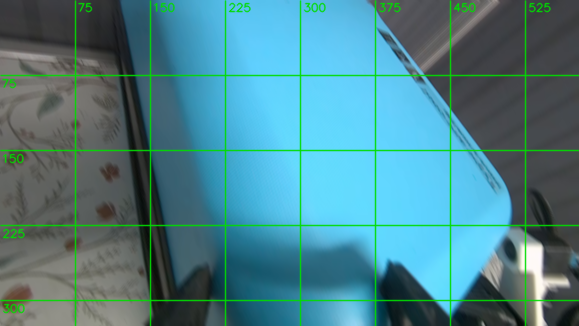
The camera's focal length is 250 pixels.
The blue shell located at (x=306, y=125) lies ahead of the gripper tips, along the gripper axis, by four centimetres.
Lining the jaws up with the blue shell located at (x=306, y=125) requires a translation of one centimetre to the right and four centimetres up.
